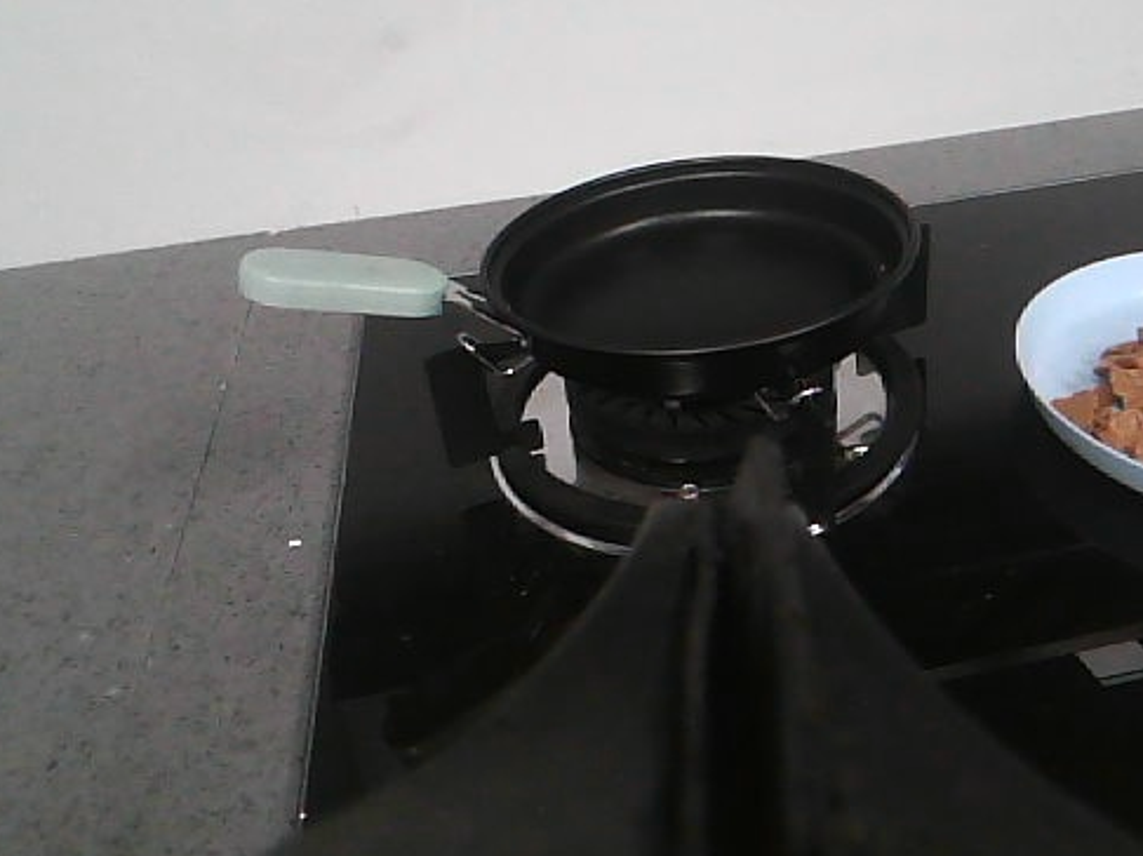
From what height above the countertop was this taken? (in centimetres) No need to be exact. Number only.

29

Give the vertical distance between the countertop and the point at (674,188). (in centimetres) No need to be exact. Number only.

8

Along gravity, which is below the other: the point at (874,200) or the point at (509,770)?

point at (874,200)

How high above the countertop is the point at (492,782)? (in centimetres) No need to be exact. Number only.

23

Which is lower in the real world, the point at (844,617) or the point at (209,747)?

point at (209,747)

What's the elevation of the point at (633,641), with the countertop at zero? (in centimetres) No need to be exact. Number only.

22

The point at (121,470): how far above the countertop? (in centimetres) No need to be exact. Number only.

0

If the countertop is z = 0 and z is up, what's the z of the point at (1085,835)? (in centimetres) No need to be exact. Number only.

23

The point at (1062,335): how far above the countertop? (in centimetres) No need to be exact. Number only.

2

